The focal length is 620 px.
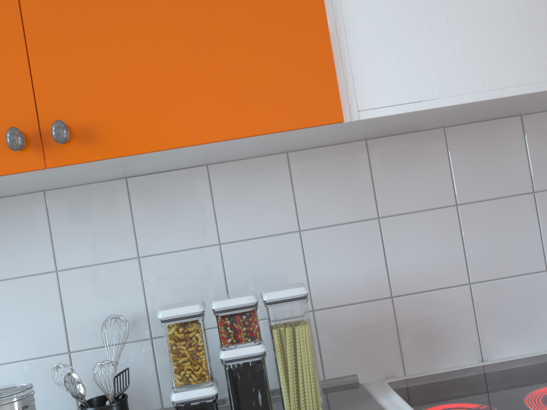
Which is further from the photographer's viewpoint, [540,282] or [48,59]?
[540,282]

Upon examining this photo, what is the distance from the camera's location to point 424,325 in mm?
1462

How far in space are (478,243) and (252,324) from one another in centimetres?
60

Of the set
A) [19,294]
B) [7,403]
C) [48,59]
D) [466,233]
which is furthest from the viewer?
[466,233]

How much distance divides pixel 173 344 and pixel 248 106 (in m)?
0.48

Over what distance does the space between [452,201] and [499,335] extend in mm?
333

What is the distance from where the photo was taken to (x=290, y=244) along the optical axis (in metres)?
1.44

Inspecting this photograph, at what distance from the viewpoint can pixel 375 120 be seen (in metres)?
1.16

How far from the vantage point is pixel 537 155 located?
1500mm

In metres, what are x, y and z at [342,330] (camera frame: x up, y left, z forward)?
(-0.29, -0.16, 1.44)

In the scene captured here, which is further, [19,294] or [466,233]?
[466,233]

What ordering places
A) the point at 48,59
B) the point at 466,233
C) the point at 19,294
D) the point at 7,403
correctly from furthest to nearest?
1. the point at 466,233
2. the point at 19,294
3. the point at 7,403
4. the point at 48,59

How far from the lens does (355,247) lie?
145 cm

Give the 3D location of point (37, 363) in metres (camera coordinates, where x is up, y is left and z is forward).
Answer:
(-0.36, 0.53, 1.38)

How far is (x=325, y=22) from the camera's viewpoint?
110 cm

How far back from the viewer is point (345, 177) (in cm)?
146

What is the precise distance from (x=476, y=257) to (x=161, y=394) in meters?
0.79

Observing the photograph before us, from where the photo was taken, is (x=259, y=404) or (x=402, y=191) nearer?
(x=259, y=404)

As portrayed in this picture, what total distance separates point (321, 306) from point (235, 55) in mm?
635

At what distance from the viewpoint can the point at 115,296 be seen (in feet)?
4.60

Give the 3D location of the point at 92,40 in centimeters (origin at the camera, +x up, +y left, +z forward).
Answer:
(28, 31, 106)

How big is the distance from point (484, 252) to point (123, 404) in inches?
34.6

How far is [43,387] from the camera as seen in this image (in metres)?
1.38
